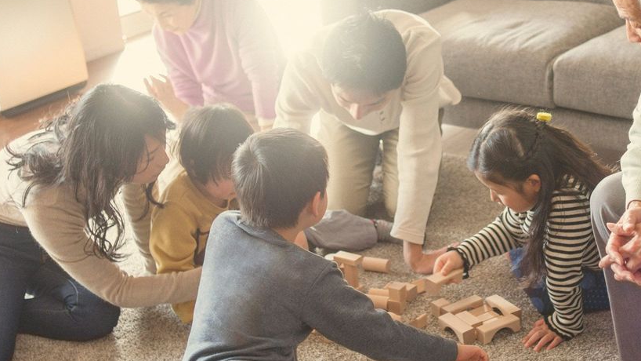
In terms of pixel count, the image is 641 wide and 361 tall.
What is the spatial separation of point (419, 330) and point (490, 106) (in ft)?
5.04

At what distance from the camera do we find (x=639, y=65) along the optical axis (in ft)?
10.1

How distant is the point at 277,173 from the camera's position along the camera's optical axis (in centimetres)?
194

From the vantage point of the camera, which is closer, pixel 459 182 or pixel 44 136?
pixel 44 136

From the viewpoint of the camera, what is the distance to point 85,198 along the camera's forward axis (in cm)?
236

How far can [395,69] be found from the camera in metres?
2.54

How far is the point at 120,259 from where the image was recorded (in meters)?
2.64

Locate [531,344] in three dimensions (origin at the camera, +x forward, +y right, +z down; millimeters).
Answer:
(2443, 467, 363)

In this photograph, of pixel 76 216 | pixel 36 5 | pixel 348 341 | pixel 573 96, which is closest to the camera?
pixel 348 341

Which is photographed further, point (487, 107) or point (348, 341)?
point (487, 107)

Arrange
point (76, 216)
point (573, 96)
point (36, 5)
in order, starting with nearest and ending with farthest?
point (76, 216)
point (573, 96)
point (36, 5)

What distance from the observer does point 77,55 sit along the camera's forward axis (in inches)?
179

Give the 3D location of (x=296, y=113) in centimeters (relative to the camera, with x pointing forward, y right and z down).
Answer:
(291, -6, -17)

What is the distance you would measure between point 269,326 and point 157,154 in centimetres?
57

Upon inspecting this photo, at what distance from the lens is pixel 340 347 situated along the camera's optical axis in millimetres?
2562

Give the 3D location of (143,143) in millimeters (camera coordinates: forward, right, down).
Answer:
(2313, -357, -77)

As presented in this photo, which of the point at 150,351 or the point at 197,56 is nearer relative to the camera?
the point at 150,351

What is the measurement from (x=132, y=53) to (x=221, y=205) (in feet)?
8.32

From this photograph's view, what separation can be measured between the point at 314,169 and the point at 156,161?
1.70 feet

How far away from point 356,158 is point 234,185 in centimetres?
107

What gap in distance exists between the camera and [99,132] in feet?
7.49

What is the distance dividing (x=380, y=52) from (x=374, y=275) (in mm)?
627

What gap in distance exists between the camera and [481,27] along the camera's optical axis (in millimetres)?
3499
